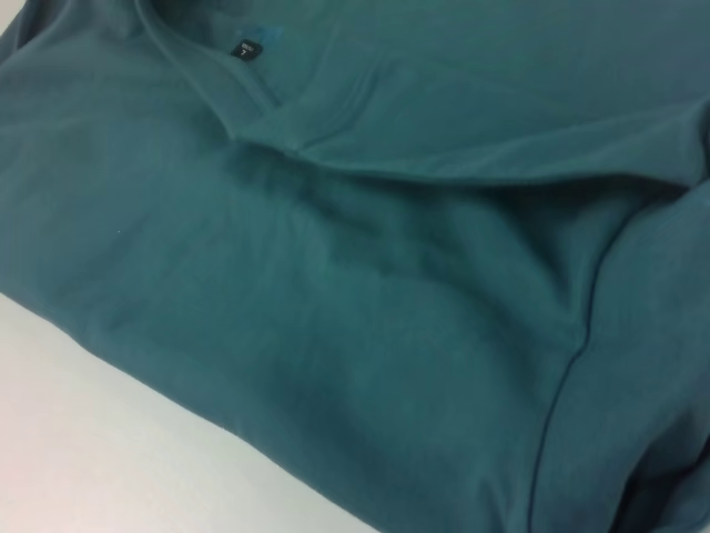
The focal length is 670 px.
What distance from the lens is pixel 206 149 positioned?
0.332 m

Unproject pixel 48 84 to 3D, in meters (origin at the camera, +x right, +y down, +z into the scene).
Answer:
(-0.193, -0.114, 0.419)

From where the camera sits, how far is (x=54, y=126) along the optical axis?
0.379 meters

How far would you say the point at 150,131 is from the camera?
13.73 inches

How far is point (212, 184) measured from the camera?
0.317 meters

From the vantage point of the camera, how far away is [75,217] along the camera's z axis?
13.20 inches

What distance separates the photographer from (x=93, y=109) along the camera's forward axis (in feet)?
1.233

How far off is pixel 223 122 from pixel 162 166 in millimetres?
37

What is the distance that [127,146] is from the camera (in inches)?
13.73

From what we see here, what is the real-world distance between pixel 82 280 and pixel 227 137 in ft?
0.317

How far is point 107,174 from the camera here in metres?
0.345

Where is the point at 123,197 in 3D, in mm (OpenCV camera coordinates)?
(-117, -36, 334)

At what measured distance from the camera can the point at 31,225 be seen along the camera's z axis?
0.340 meters

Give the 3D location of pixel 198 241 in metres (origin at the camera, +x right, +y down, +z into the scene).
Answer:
(-0.074, -0.013, 0.305)
